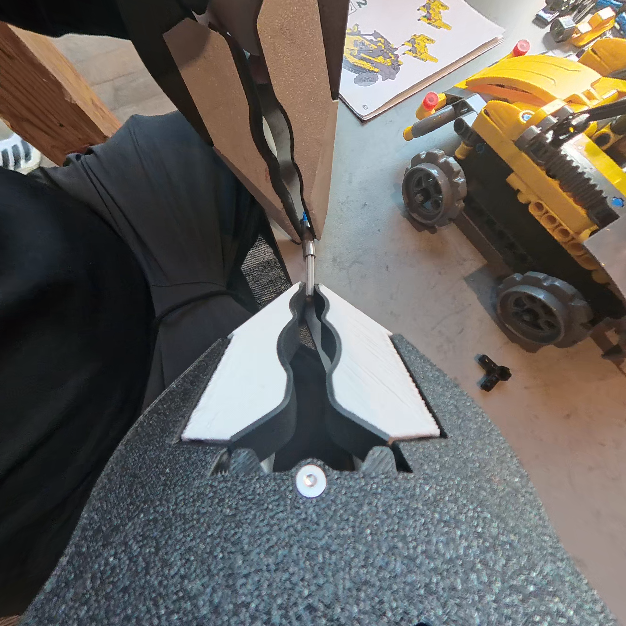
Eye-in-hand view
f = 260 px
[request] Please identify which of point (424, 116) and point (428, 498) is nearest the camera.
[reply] point (428, 498)
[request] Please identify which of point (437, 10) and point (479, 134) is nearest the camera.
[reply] point (479, 134)
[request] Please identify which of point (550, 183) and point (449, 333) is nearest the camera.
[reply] point (550, 183)
